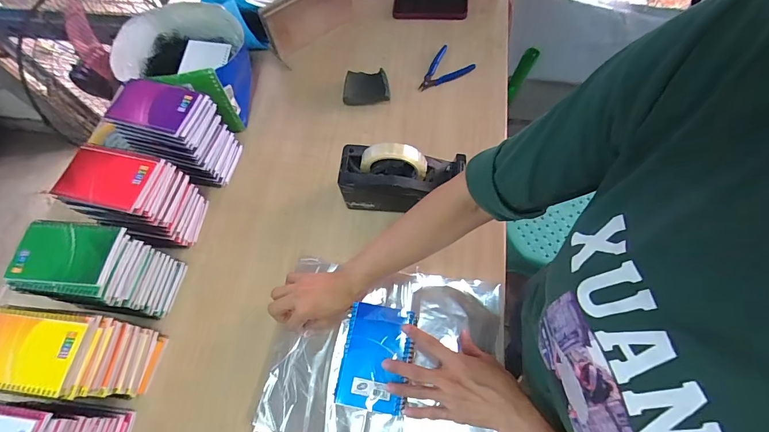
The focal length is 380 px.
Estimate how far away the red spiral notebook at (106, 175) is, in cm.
55.2
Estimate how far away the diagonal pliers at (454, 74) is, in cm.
80.0
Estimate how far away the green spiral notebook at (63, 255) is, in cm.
50.8
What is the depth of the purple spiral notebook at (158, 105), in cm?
60.4
